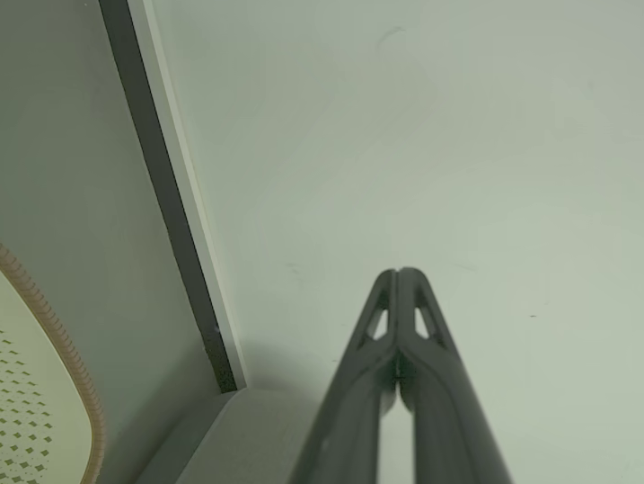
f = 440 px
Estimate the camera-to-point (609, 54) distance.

26.4 cm

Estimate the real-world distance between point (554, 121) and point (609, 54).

5.4 cm

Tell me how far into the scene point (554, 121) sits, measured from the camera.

29.3 cm

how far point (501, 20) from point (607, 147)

11.8 cm

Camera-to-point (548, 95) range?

28.8 cm

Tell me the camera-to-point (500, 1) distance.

28.4 cm

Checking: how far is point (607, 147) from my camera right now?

28.5 cm

